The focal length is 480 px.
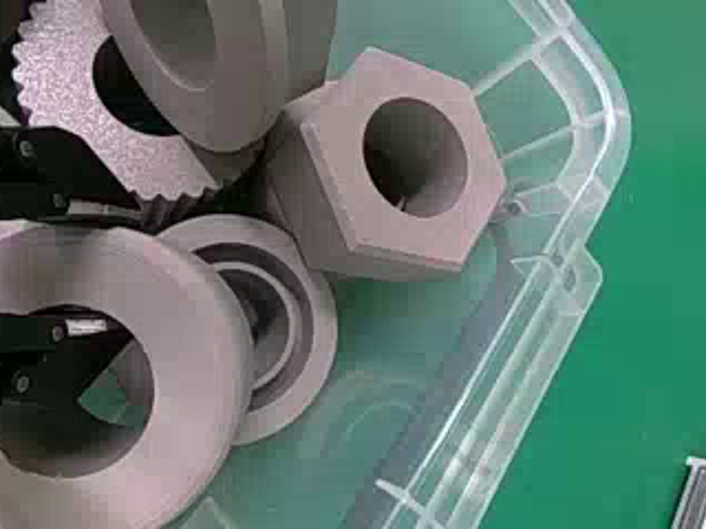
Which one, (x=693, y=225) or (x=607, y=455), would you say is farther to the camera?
(x=693, y=225)

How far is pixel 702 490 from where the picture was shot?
1.181 ft

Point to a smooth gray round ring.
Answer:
(199, 373)

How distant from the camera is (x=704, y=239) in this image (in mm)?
447

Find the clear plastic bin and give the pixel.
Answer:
(614, 133)

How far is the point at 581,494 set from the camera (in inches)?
13.48

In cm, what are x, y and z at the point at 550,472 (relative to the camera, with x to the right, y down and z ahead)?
(13.7, 14.5, 33.4)

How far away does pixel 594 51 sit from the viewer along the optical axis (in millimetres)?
209

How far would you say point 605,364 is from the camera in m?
0.372

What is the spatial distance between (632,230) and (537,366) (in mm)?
304

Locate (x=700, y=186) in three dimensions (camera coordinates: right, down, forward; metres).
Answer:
(0.324, -0.073, 0.456)

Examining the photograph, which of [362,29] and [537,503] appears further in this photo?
[537,503]

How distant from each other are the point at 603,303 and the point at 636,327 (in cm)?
4.1

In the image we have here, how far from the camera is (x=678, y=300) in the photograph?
419mm

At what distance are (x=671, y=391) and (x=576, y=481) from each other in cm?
12.7

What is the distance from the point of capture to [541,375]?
164 millimetres

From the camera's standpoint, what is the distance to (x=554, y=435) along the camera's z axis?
13.42 inches

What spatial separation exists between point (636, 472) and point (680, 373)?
9.6cm

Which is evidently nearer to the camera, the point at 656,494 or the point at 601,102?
the point at 601,102
